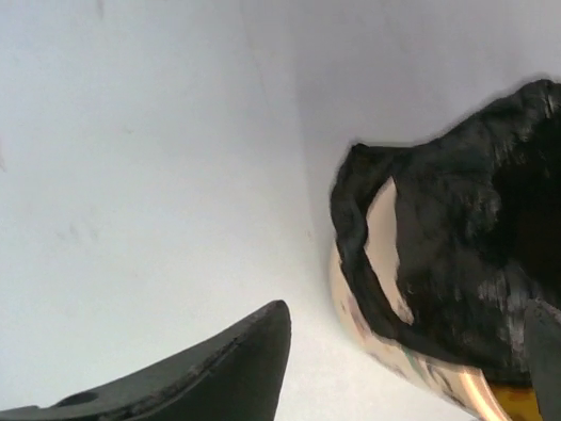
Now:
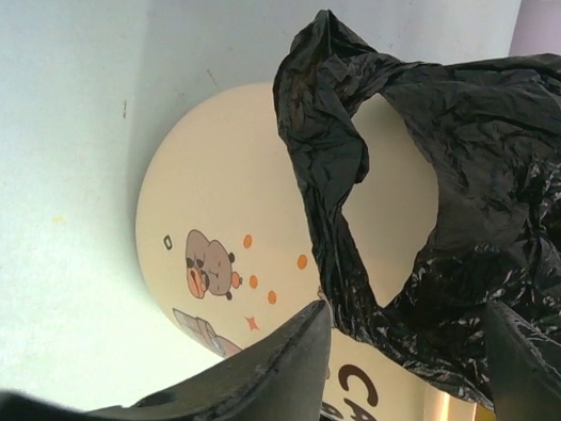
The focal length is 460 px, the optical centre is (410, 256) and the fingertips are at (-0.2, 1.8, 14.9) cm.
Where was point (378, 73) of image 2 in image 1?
[395, 168]
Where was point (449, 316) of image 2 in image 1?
[436, 316]
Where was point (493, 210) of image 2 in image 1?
[427, 240]
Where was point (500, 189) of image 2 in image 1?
[435, 223]
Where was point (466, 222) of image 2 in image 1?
[415, 255]
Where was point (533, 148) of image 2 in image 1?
[462, 187]
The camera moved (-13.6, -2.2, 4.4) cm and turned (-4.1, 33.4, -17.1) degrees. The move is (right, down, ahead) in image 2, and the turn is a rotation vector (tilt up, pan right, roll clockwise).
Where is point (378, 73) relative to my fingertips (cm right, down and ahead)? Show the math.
In image 1: (395, 168)
Lens distortion: small
With the camera's turn undone = (395, 168) rotated by (4.1, -33.4, 17.1) degrees = (129, 64)
Disparity in x = 129 - 378 = -249 px
Pixels from centre = 129 - 410 = -281 px
Depth = (focal length * move right - pixels from centre * move ahead) / disparity = (460 * (-13.6) - (-281) * 4.4) / (-249) = (-6256 - (-1236.4)) / (-249) = -5019.6 / (-249) = 20.2 cm
Right of the camera = (x - centre x) * depth / focal length = (378 - 410) * 20.2 / 460 = -1.4 cm
Down from the camera = (y - centre y) * depth / focal length = (73 - 256) * 20.2 / 460 = -8.0 cm
Offset = (right, down, depth) - fingertips = (-1.4, -8.0, 20.2) - (-0.2, 1.8, 14.9) = (-1.2, -9.8, 5.3) cm
Would closing now pinch that exact spot? no
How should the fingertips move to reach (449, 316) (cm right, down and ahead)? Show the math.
In image 1: (436, 316)
Lens distortion: small
With the camera's turn undone = (436, 316) rotated by (4.1, -33.4, 17.1) degrees = (130, 250)
Disparity in x = 130 - 449 = -319 px
Pixels from centre = 130 - 410 = -280 px
Depth = (focal length * move right - pixels from centre * move ahead) / disparity = (460 * (-13.6) - (-280) * 4.4) / (-319) = (-6256 - (-1232)) / (-319) = -5024 / (-319) = 15.7 cm
Right of the camera = (x - centre x) * depth / focal length = (449 - 410) * 15.7 / 460 = 1.3 cm
Down from the camera = (y - centre y) * depth / focal length = (316 - 256) * 15.7 / 460 = 2.0 cm
Offset = (right, down, depth) - fingertips = (1.3, 2.0, 15.7) - (-0.2, 1.8, 14.9) = (1.5, 0.2, 0.8) cm
Would closing now pinch that exact spot? yes
